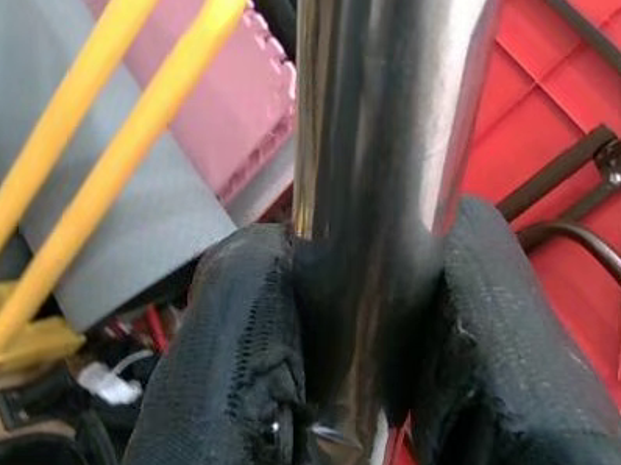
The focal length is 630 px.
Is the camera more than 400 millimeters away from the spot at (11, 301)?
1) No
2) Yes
2) Yes
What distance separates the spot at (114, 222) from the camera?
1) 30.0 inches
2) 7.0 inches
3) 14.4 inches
1) 30.0 inches
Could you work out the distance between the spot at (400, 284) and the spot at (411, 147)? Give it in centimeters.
1.6 centimeters
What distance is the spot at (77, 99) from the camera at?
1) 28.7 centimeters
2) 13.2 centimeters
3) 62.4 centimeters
3) 62.4 centimeters
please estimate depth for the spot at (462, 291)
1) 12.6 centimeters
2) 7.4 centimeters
2) 7.4 centimeters
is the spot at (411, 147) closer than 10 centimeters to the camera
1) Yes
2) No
1) Yes
